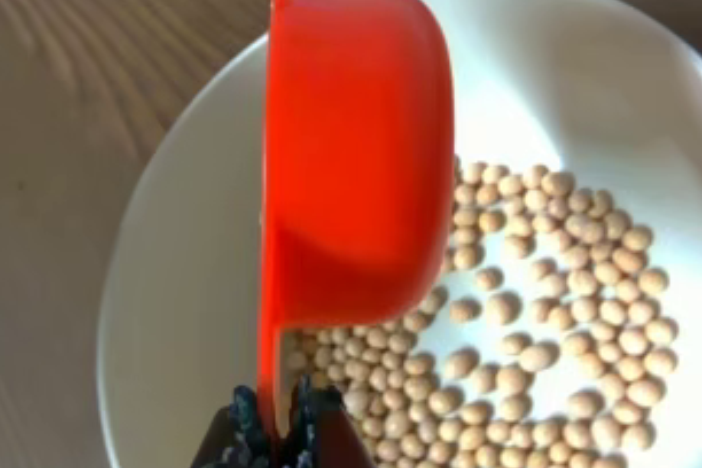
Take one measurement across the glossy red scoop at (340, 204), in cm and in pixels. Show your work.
True span ≈ 2.6 cm
Endpoints: (263, 203), (451, 207)
Apparent span = √((451 - 263)² + (207 - 203)²) = 188 px
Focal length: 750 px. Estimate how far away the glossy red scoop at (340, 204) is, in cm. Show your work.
Distance from the camera = focal length × true span / apparent span = 750 × 2.6 / 188 = 10.4 cm
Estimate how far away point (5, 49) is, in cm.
48.0
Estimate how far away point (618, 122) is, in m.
0.183
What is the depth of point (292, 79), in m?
0.099
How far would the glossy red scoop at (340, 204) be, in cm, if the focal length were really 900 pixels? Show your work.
Distance from the camera = focal length × true span / apparent span = 900 × 2.6 / 188 = 12.4 cm
